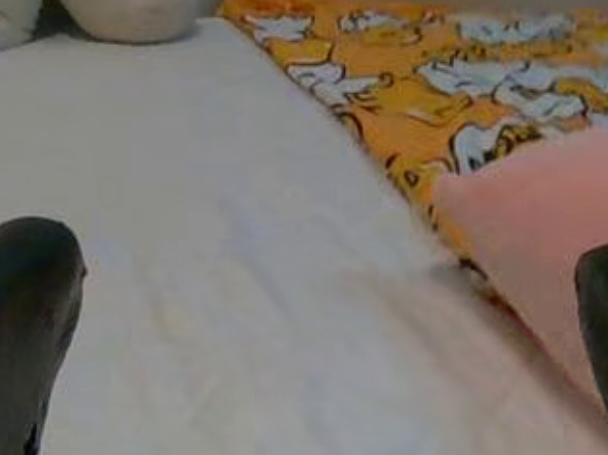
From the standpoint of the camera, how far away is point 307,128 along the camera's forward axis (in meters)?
0.808

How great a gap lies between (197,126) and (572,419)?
499mm

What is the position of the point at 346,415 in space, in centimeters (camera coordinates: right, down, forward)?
(2.2, 9.8, 42.9)

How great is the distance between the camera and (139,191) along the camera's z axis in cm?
67.3

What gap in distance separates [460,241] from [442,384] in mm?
153

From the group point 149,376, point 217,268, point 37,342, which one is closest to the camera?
point 37,342

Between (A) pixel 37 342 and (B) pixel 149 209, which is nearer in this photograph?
(A) pixel 37 342

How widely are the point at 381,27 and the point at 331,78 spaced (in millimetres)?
268

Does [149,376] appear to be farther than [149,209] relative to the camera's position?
No

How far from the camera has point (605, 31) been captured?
1.139 metres

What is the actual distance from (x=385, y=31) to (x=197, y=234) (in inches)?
24.70

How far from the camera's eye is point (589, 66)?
98.2cm

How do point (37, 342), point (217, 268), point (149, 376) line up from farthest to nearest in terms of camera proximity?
1. point (217, 268)
2. point (149, 376)
3. point (37, 342)

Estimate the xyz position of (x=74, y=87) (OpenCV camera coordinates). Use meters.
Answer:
(-0.262, -0.160, 0.905)

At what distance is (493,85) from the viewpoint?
904mm

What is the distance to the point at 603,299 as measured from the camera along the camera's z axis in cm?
9.8

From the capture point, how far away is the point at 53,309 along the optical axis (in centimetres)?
9.5

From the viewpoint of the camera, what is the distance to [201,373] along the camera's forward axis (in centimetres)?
45.8

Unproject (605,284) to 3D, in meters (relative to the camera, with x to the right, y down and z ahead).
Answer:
(0.036, 0.007, 0.098)

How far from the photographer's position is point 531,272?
44.8cm

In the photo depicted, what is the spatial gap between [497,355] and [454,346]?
0.081 feet

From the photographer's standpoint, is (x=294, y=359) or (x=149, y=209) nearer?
(x=294, y=359)

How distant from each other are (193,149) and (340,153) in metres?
0.138
